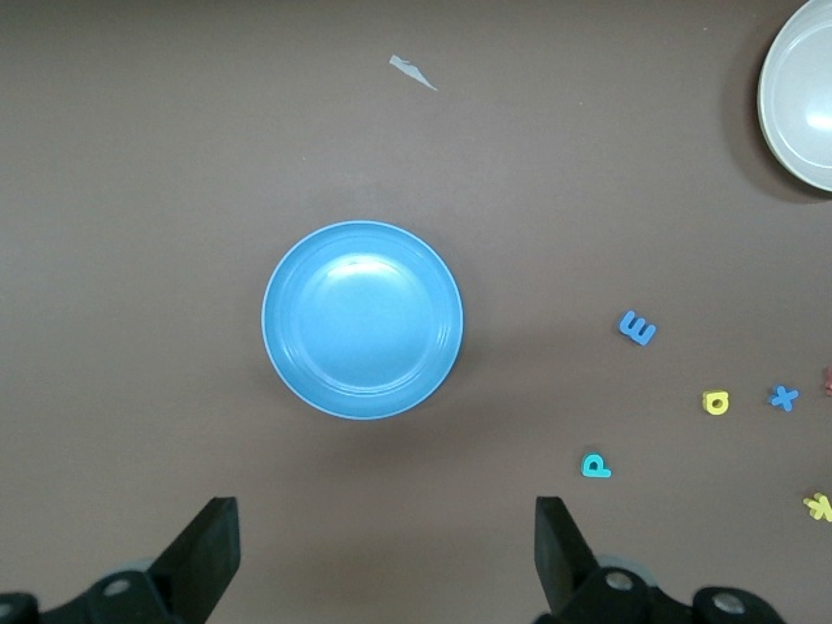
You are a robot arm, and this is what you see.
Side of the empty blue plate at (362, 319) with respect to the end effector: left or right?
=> To bring the tool in line with the empty blue plate at (362, 319), nudge it left.
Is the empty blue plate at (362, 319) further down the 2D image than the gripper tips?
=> No.
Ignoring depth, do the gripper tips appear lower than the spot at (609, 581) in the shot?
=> No.
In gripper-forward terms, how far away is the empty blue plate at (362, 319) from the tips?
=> The along-axis distance from the fingertips to the empty blue plate at (362, 319) works out to 351 mm.
